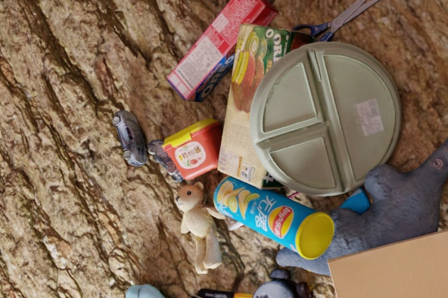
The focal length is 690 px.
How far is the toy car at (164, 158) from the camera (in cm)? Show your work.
Edges: (155, 139), (178, 182)
Real size ≈ 8.5 cm
Size in pixels = √((178 - 155)² + (182 - 139)²) = 49 px
Depth = focal length · real size / size in pixels = 690 · 8.5 / 49 = 119.7 cm
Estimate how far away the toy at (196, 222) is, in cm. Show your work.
Edges: (186, 184), (217, 267)
Real size ≈ 14.9 cm
Size in pixels = √((217 - 186)² + (267 - 184)²) = 89 px
Depth = focal length · real size / size in pixels = 690 · 14.9 / 89 = 115.5 cm
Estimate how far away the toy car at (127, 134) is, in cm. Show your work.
Edges: (122, 109), (140, 166)
Real size ≈ 10.6 cm
Size in pixels = √((140 - 122)² + (166 - 109)²) = 60 px
Depth = focal length · real size / size in pixels = 690 · 10.6 / 60 = 121.9 cm
